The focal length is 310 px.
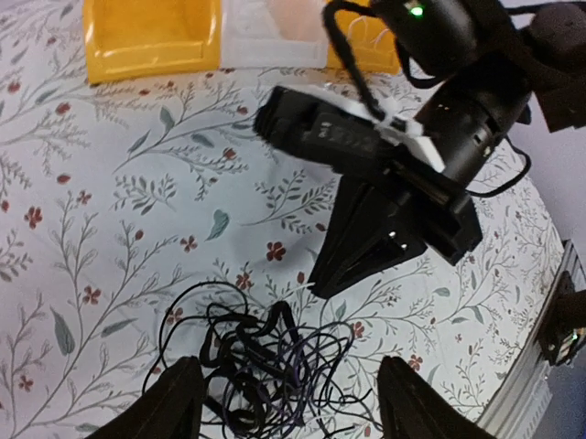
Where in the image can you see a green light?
(417, 12)

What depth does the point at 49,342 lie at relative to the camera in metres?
0.160

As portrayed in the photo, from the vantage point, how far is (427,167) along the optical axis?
15.2 centimetres

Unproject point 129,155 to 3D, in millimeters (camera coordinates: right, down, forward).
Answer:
(-132, -49, 231)

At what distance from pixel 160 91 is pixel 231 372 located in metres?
0.249

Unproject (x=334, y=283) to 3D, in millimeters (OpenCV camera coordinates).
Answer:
(28, 43, 191)

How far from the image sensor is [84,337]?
0.172 m

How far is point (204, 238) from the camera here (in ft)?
0.756

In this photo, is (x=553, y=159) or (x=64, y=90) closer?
(x=64, y=90)

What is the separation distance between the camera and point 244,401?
0.194 metres

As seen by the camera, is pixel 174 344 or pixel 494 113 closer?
pixel 494 113

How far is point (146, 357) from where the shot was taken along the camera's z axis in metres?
0.184

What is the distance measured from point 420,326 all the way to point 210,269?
20.2 centimetres

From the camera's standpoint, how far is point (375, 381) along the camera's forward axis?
0.769 feet

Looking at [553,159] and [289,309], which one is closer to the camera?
[289,309]

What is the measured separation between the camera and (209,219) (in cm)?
23.7

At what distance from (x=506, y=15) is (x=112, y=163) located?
0.953 ft

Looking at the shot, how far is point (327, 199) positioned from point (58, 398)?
275 mm
